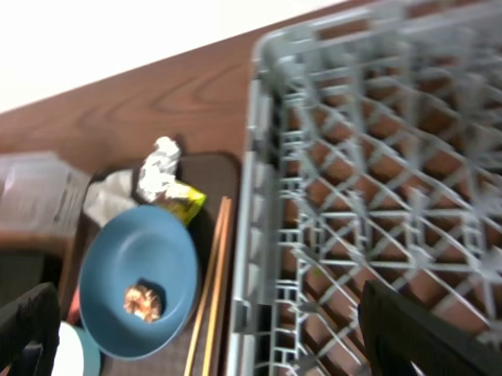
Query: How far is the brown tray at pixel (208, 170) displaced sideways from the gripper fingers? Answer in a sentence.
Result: To line the gripper up with the brown tray, it needs to move 1.0 cm left.
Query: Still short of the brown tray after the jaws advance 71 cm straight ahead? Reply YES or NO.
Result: NO
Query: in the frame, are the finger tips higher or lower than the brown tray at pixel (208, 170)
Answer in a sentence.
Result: In the frame, the finger tips appear lower than the brown tray at pixel (208, 170).
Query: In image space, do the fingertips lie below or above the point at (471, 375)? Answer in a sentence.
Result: In the picture, the fingertips are above the point at (471, 375).
